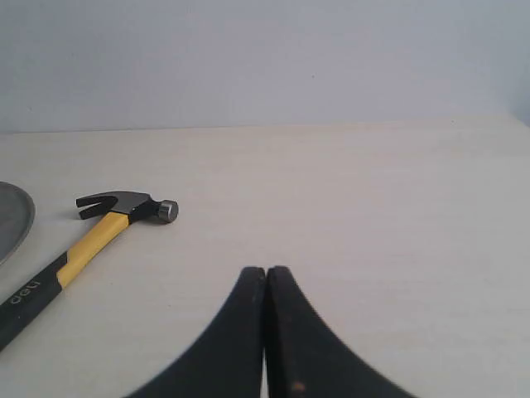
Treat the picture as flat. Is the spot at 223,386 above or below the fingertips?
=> below
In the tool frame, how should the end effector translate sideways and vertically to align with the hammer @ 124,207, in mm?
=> 149 mm to the left / 110 mm down
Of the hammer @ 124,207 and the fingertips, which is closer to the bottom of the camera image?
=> the fingertips
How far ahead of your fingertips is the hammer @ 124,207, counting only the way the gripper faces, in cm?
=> 31.3 cm
